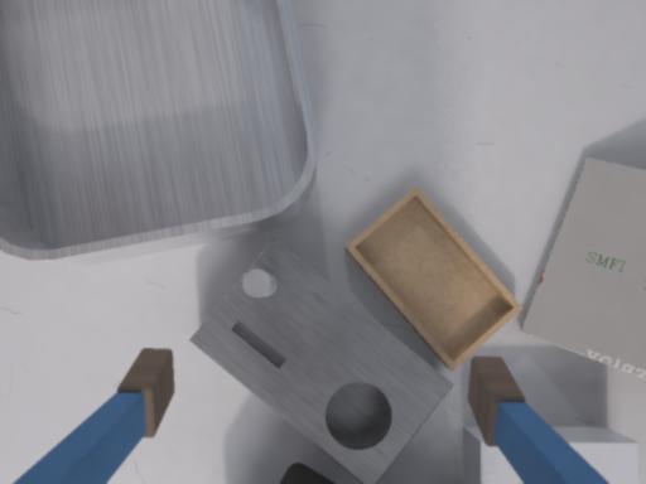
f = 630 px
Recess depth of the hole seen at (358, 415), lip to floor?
2.5 centimeters
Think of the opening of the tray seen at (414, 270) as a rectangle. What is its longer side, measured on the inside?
6.7 centimeters
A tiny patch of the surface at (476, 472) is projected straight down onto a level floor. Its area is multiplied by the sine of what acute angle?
1 degree
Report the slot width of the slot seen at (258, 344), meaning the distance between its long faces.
0.5 centimeters
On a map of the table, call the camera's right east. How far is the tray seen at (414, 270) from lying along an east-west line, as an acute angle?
49 degrees
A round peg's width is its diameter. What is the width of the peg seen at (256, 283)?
1.0 centimeters
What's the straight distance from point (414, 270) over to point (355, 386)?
6.0 centimeters
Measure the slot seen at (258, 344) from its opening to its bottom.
0.6 centimeters
